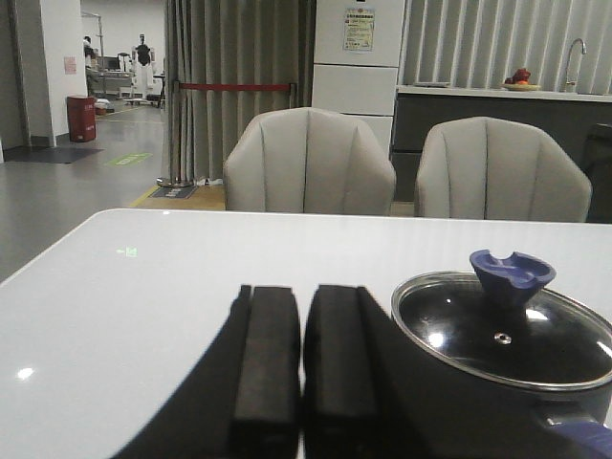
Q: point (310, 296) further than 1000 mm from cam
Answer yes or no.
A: no
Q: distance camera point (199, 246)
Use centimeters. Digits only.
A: 73.1
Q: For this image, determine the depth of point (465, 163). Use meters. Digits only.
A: 1.356
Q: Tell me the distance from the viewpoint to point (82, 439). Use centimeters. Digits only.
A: 34.8
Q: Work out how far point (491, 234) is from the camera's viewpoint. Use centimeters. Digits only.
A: 85.7
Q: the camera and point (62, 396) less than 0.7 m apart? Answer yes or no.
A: yes
